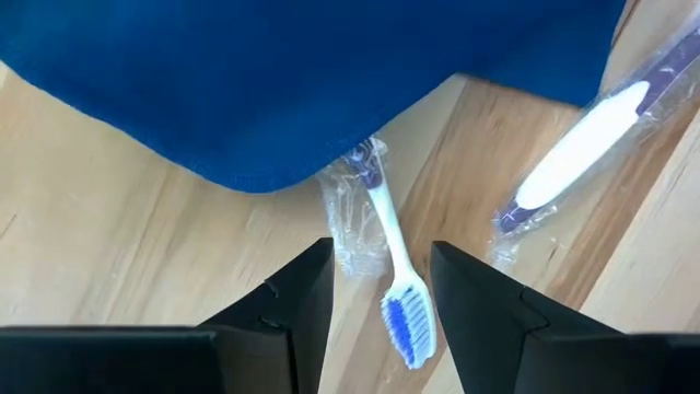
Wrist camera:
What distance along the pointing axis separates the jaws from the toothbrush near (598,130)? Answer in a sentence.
The forward distance from the fingertips along the tool axis to the toothbrush near (598,130) is 3.0 centimetres.
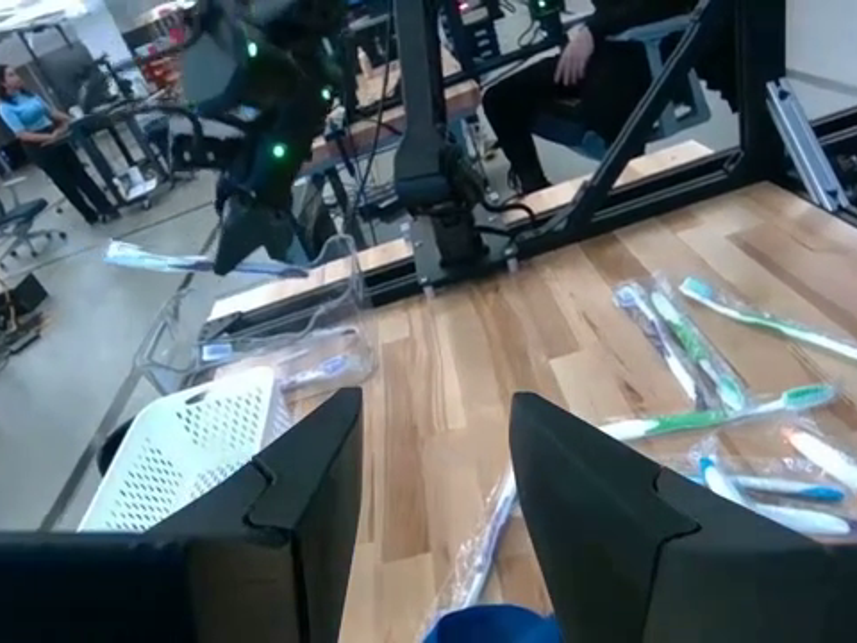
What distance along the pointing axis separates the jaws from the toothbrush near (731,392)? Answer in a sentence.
The forward distance from the fingertips along the tool axis to the toothbrush near (731,392) is 29.4 centimetres.
